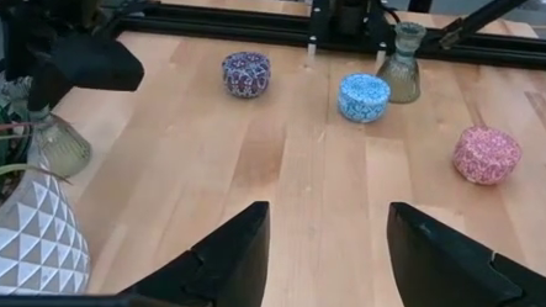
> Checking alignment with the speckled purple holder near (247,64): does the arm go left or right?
left
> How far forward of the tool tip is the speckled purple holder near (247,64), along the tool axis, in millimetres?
Looks like 428 millimetres.
